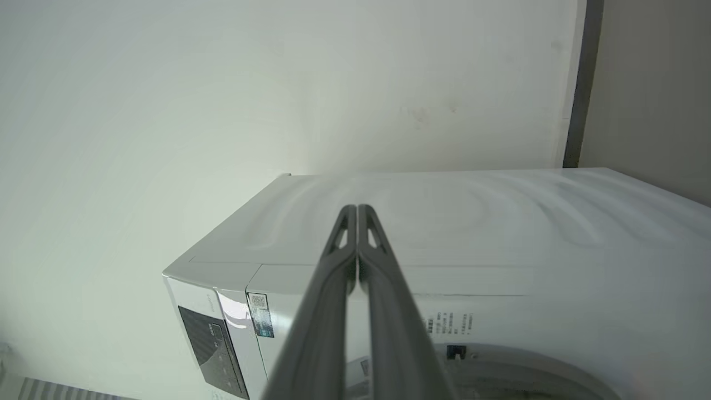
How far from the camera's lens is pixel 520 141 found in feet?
2.566

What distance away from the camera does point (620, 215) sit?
41.0 cm

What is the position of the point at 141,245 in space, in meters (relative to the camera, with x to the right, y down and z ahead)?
(-0.767, 0.176, 0.977)

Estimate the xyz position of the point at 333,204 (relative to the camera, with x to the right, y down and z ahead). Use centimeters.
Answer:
(-3.9, 1.5, 53.8)

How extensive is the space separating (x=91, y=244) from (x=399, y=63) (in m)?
1.252

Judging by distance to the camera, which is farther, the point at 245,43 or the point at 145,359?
the point at 145,359

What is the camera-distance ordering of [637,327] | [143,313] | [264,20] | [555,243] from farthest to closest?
[143,313]
[264,20]
[555,243]
[637,327]

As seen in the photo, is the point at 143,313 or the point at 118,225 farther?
the point at 143,313

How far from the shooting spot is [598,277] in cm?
28.3

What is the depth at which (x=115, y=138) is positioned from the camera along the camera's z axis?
0.847m

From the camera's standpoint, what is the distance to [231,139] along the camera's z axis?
820mm

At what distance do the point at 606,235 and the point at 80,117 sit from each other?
132.8cm

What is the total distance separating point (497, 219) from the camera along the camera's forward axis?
0.428 meters

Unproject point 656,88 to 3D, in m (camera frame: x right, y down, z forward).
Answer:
(0.649, -0.232, 0.551)

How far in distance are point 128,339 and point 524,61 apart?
70.52 inches

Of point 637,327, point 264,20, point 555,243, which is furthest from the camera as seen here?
point 264,20

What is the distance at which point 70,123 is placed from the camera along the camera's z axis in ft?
2.758

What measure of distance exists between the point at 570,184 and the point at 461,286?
0.435 m

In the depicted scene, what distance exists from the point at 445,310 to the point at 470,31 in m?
0.721

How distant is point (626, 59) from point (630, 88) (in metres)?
0.072

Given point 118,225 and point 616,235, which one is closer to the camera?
point 616,235

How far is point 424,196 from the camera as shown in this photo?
54.0cm

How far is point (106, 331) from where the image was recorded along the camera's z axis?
1.154 metres
